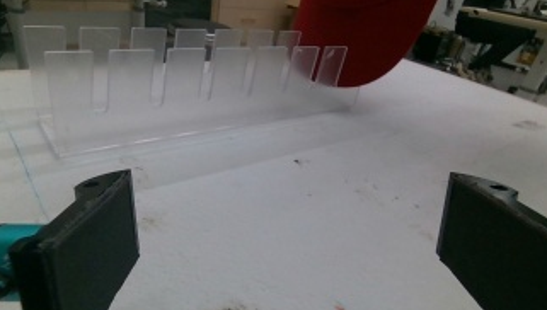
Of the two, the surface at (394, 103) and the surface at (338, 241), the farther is the surface at (394, 103).
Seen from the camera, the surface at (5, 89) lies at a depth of 31.2 centimetres.
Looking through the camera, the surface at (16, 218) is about 17.9 centimetres away.
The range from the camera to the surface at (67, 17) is 167.7 centimetres.
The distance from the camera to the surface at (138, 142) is 26.5 centimetres.
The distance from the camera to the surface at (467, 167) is 33.1 centimetres.
